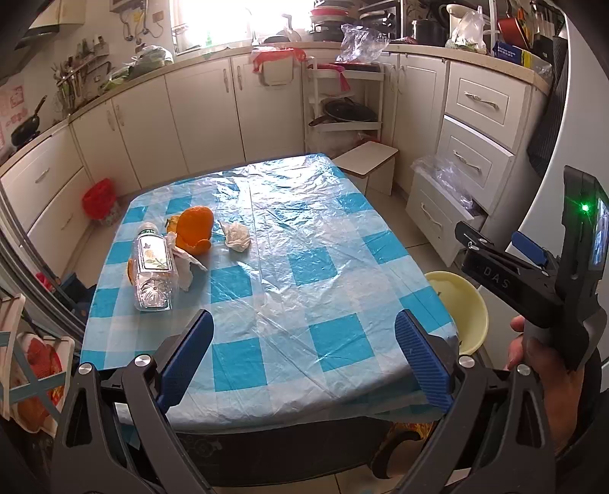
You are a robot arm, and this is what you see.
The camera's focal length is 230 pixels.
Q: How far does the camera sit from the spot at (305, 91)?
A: 108.5 cm
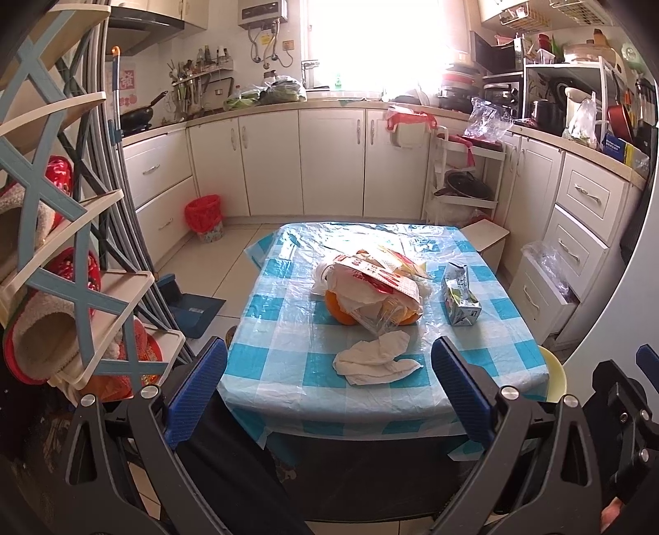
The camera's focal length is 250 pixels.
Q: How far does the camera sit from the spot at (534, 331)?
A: 69.3 cm
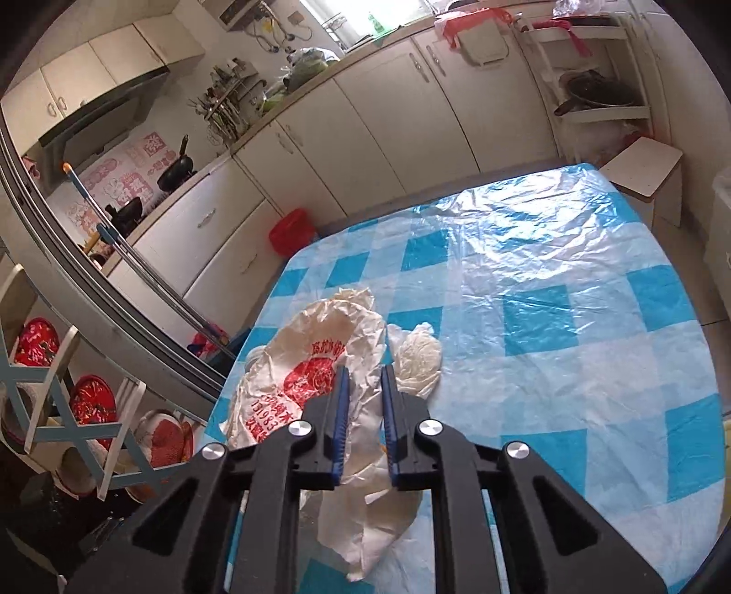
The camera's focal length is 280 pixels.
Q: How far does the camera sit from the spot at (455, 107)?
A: 84.5 cm
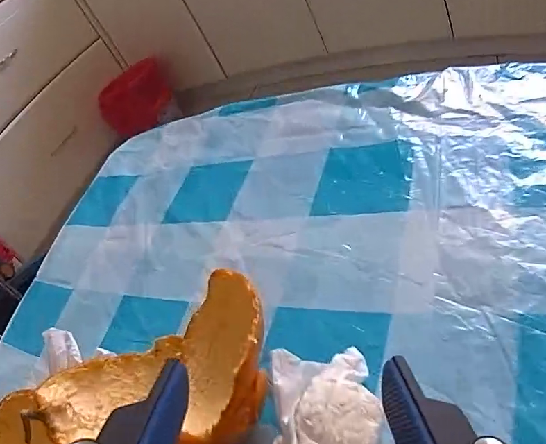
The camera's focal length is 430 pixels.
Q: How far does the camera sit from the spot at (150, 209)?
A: 30.7 cm
